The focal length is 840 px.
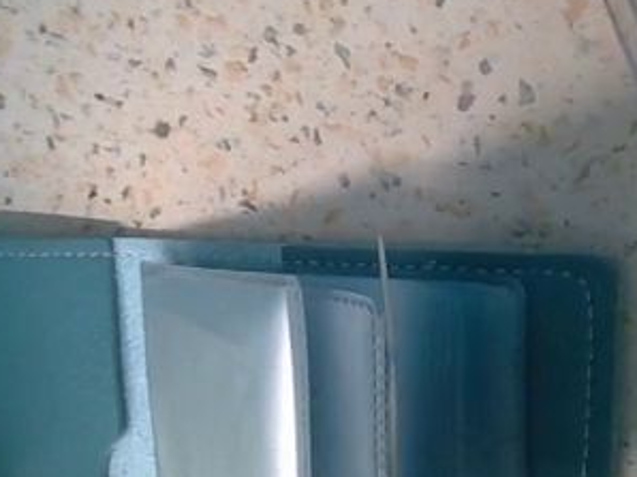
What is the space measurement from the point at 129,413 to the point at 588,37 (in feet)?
0.372

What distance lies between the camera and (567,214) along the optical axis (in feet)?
0.412

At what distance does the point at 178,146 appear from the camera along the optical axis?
16.5cm

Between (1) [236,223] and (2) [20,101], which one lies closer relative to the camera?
(1) [236,223]

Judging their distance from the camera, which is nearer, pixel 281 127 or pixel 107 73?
pixel 281 127

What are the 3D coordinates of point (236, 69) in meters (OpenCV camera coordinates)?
(-0.015, -0.030, 0.156)

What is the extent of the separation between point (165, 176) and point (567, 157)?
7.9 cm

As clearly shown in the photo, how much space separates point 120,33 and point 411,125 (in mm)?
66

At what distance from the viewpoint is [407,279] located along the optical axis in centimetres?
12.7

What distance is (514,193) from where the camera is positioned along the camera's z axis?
130 millimetres

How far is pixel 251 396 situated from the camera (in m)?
0.136

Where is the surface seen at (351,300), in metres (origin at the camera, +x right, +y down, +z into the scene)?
(0.005, 0.009, 0.124)

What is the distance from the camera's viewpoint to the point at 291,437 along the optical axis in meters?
0.129

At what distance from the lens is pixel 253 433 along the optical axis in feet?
0.448

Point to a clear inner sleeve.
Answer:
(381, 386)

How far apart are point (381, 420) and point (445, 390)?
0.034ft

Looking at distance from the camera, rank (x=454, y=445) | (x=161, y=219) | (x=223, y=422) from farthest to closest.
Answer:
1. (x=161, y=219)
2. (x=223, y=422)
3. (x=454, y=445)

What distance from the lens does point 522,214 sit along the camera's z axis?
0.424 ft
